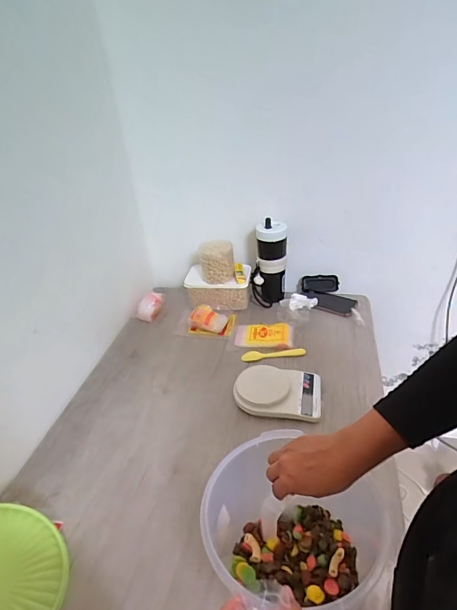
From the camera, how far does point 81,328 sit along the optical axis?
1.31 metres

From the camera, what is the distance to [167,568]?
1.907 ft

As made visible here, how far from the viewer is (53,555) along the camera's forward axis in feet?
1.94

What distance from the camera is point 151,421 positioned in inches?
30.99

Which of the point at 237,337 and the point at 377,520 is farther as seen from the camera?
the point at 237,337

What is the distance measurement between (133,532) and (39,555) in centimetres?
13.9

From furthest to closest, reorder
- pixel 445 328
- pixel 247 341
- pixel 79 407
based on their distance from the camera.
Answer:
pixel 445 328 → pixel 247 341 → pixel 79 407

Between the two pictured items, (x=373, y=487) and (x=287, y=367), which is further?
(x=287, y=367)

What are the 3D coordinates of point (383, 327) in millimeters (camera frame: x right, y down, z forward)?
(534, 77, 1330)

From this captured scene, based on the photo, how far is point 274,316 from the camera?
1065 millimetres

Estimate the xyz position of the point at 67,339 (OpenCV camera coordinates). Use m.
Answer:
(-0.545, 0.117, 1.306)

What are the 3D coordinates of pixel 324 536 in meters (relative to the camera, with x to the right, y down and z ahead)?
(0.138, 0.333, 0.554)

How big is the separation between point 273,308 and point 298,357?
0.701 ft

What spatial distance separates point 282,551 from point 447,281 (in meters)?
0.98

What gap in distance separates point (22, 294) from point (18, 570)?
84.1 cm

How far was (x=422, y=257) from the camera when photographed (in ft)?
3.90

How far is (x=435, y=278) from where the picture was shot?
120.2 cm

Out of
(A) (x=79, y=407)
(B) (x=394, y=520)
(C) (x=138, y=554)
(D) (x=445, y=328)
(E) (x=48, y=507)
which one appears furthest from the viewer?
(D) (x=445, y=328)

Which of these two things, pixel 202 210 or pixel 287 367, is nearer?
pixel 287 367

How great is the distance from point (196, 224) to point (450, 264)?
78.7cm

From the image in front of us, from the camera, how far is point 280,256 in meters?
1.08

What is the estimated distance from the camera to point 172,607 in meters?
0.54

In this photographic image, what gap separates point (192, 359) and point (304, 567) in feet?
1.72
